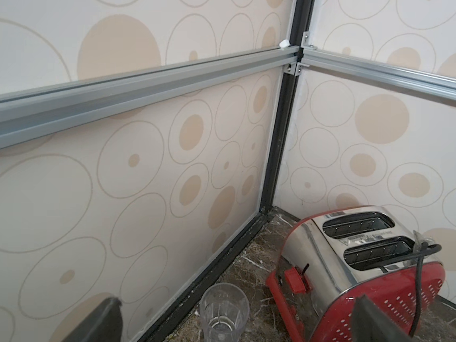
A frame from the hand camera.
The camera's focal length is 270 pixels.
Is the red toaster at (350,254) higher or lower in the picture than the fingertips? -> higher
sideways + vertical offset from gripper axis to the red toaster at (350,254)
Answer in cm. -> 18.9 centimetres right / 23.4 centimetres down
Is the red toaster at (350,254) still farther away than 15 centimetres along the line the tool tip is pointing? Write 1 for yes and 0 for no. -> 1
